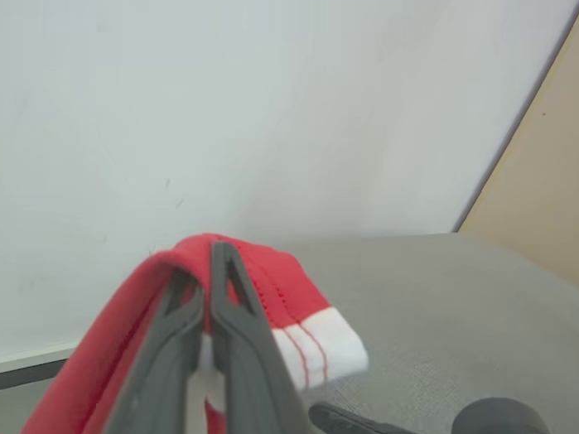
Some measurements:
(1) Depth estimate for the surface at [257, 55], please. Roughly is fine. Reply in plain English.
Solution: Roughly 67 centimetres.
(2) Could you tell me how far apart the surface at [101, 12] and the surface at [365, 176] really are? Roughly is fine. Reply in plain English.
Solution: I'd say 73 centimetres.
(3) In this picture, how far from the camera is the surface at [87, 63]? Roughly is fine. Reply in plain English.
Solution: 49 centimetres, roughly.
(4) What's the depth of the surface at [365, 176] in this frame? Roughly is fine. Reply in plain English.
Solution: The depth is 105 centimetres.
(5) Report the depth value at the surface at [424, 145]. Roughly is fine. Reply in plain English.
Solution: About 117 centimetres.
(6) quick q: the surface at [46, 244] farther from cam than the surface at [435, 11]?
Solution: No
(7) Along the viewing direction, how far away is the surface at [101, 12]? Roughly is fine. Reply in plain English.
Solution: Its depth is about 47 centimetres.
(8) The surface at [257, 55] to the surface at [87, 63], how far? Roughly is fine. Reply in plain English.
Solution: Close to 28 centimetres.
